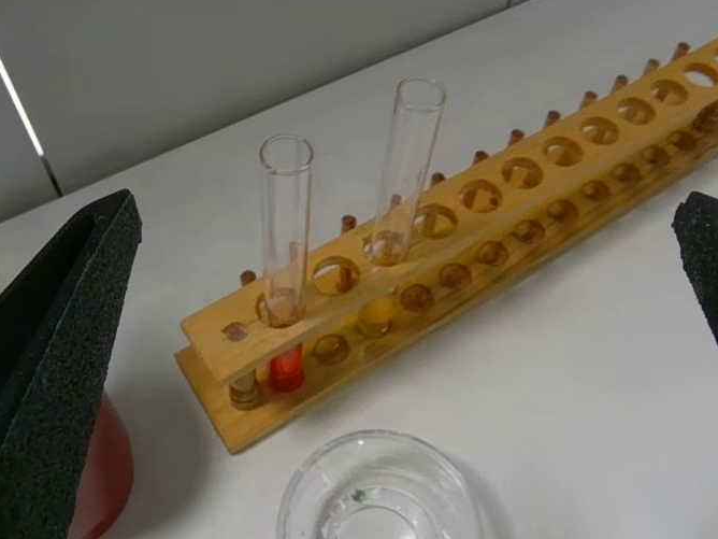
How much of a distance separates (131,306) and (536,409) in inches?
9.61

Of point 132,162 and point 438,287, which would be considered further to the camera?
point 132,162

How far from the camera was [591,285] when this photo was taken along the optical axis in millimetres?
434

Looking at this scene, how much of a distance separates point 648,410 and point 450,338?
115mm

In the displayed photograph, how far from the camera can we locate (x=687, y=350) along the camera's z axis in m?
0.41

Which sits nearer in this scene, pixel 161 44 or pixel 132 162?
pixel 161 44

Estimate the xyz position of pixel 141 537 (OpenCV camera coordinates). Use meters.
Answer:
(-0.106, 0.130, 0.343)

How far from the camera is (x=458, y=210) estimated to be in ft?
1.16

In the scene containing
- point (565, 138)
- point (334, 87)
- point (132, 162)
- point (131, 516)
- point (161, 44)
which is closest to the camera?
point (131, 516)

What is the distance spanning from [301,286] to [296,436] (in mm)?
114

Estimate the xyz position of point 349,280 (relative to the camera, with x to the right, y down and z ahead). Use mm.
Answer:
(-4, 5, 332)

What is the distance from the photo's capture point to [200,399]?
0.38 meters

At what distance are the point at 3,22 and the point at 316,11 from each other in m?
0.21

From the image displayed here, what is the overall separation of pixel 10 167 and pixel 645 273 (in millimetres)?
410

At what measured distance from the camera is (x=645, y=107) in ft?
1.32

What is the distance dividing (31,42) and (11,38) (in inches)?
0.46

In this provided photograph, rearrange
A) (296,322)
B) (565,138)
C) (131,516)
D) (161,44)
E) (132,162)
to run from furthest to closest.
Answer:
(132,162) > (161,44) > (565,138) > (131,516) > (296,322)

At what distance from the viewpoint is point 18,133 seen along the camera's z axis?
16.69 inches

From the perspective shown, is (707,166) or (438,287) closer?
(438,287)

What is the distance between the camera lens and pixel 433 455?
0.36 meters

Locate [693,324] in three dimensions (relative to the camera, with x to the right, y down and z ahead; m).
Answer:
(0.200, 0.032, 0.418)

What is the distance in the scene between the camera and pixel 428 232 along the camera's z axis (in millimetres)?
354

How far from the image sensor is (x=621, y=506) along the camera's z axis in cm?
35.6
